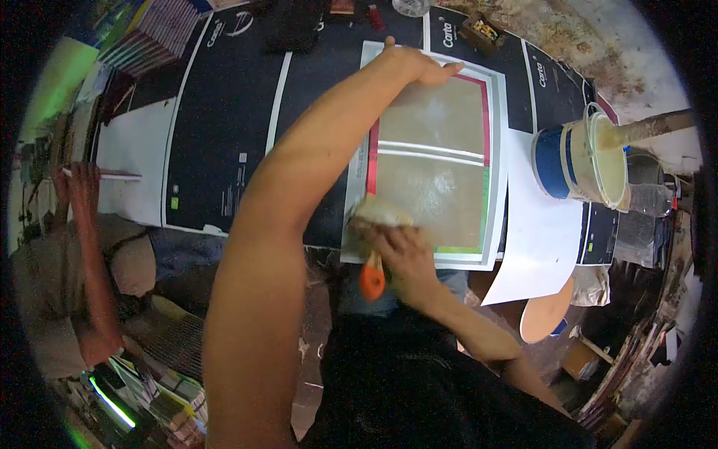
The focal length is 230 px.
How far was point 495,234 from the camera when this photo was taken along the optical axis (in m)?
0.416

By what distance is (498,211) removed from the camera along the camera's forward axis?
1.344ft

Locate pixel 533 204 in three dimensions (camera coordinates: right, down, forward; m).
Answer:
(0.400, -0.043, 0.410)

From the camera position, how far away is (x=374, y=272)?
248 millimetres

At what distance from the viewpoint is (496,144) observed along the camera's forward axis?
1.282 feet

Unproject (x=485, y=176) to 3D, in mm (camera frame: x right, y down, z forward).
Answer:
(243, -91, 385)

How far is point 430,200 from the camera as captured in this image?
389mm

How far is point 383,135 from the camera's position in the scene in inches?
14.85

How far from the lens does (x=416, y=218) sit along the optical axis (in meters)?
0.391

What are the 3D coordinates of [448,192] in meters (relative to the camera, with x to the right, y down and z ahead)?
(0.161, -0.055, 0.388)

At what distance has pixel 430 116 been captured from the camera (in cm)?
37.0

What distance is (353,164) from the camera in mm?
397
